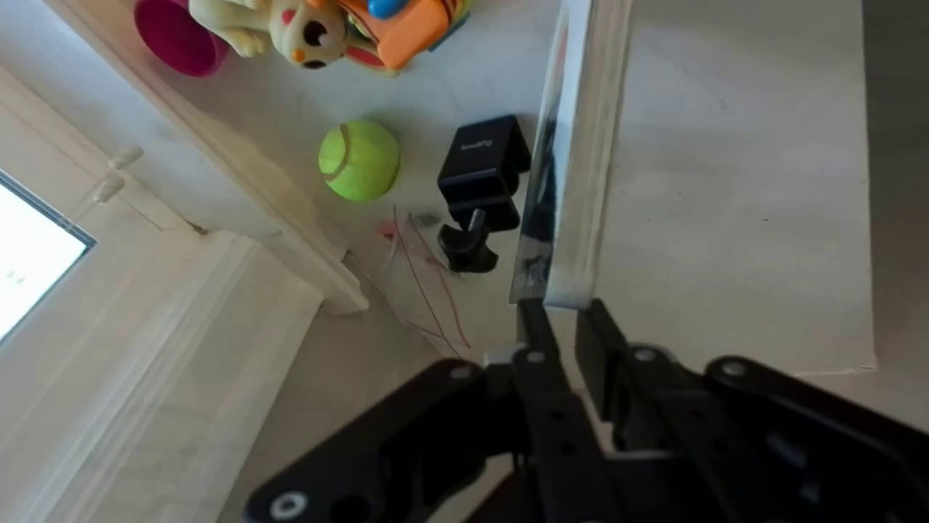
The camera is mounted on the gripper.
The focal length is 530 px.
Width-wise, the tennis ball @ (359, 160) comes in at 6.4 cm.
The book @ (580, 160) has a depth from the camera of 14.9 cm.
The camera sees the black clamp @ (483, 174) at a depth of 36.7 cm.
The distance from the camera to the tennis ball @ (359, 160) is 40.5 cm.
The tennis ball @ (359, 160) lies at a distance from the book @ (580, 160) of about 28.5 cm.
